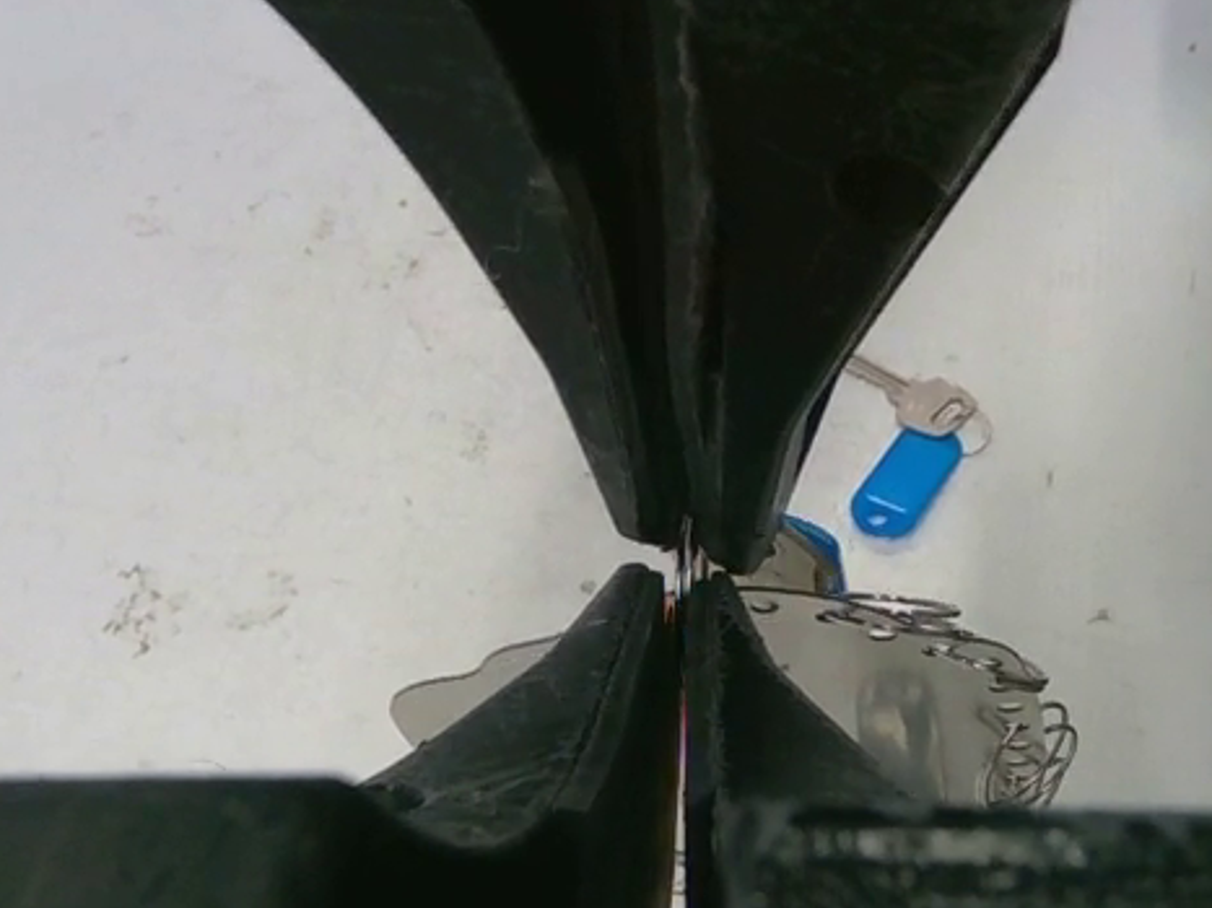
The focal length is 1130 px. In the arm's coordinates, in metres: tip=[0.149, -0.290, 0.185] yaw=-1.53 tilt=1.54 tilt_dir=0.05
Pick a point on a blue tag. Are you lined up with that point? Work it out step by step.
Blue tag: at (912, 476)
Going straight down, the gripper lands at: (679, 592)
Error right in the image: about 0.040 m
Error up in the image: about 0.139 m
Image right, in the arm's axes = (cos(yaw), sin(yaw)) = (cos(-1.53), sin(-1.53)) = (0.041, -0.999)
Image up, in the arm's axes = (-sin(yaw), cos(yaw)) = (0.999, 0.041)
Move = error right * image right + error up * image up = 0.040 * (0.041, -0.999) + 0.139 * (0.999, 0.041) = (0.141, -0.034) m
New position = tip + move = (0.149, -0.290) + (0.141, -0.034) = (0.290, -0.324) m
Distance to move = sqrt(0.141^2 + (-0.034)^2) = 0.145 m
Lined up (within 0.02 m)? 0.145 >= 0.02, so no
